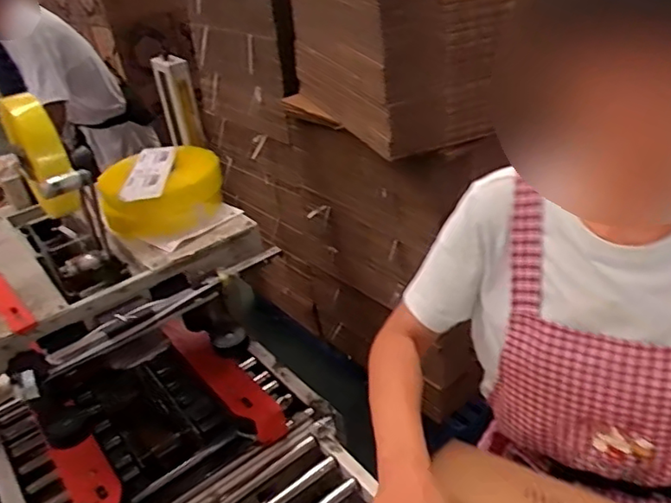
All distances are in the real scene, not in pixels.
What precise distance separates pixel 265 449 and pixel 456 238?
839mm

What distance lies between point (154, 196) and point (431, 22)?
664 mm

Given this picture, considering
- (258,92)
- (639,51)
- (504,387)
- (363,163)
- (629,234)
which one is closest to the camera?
(639,51)

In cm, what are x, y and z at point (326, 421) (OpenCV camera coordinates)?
(-2.2, 40.3, 138.3)

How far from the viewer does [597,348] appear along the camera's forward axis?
2.092ft

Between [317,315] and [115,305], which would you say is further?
[317,315]

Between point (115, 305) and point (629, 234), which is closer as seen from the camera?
point (629, 234)

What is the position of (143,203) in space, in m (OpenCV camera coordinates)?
(-0.398, -0.099, 1.208)

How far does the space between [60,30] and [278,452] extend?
3.631 ft

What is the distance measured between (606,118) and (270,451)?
106.9 cm

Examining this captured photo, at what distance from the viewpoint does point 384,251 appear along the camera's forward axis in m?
1.746

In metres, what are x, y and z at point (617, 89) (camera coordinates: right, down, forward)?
(0.256, -0.147, 0.529)

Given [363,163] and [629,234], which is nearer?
[629,234]

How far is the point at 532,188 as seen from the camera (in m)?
0.676

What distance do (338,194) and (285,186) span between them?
0.333m

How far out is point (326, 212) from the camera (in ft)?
6.002

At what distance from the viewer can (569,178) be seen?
623 millimetres

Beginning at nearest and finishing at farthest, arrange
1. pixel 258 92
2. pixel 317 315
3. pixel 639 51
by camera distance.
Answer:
1. pixel 639 51
2. pixel 258 92
3. pixel 317 315

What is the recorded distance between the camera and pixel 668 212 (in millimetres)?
571

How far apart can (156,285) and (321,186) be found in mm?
756

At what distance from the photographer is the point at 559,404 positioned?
27.02 inches

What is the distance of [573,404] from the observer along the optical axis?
67.6 centimetres

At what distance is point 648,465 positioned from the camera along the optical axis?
66.2 cm
